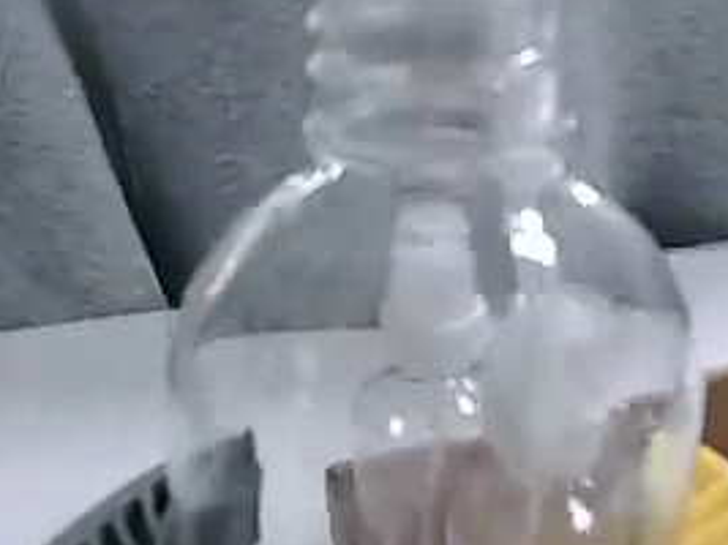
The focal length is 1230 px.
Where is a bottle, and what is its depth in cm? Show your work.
Position in the image: (434, 382)
Edge pixels: (184, 407), (699, 407)
Size in pixels = 699 − 184 = 515 px
Real size ≈ 4.0 cm
Depth = focal length × real size ÷ size in pixels = 1230 × 4.0 ÷ 515 = 9.6 cm
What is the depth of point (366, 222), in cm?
8.8
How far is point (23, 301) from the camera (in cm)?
51.2
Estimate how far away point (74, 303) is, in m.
0.512
